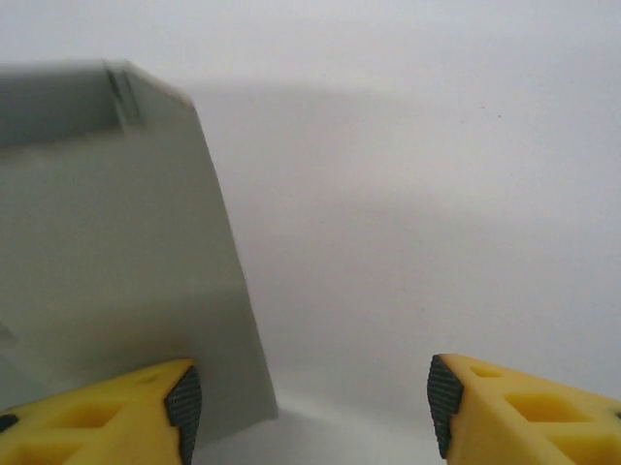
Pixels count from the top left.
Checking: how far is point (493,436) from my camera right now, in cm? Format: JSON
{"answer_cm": 6.3}
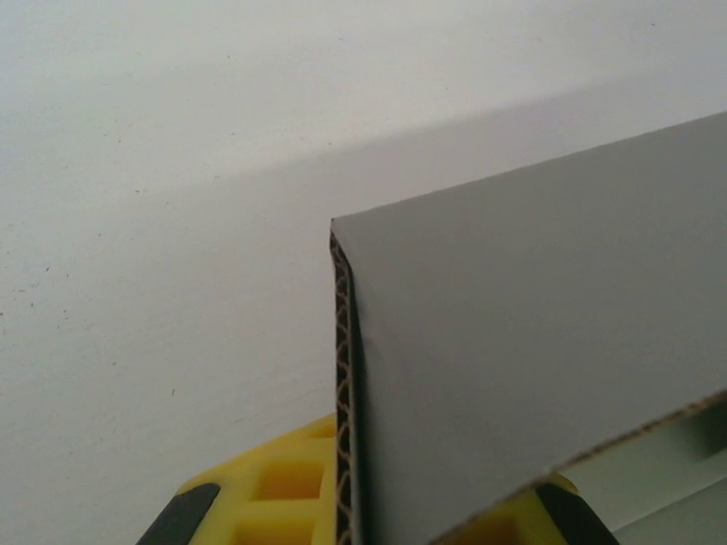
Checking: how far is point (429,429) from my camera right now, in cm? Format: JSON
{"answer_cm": 7.6}
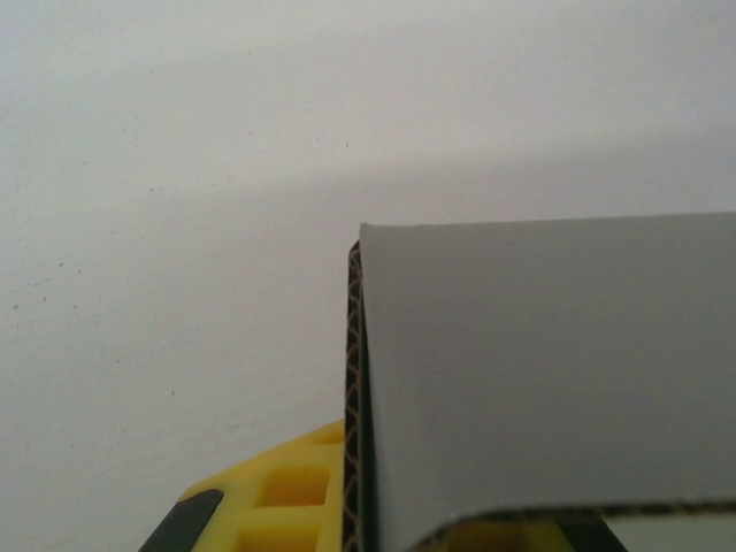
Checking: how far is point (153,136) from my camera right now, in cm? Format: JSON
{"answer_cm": 17.3}
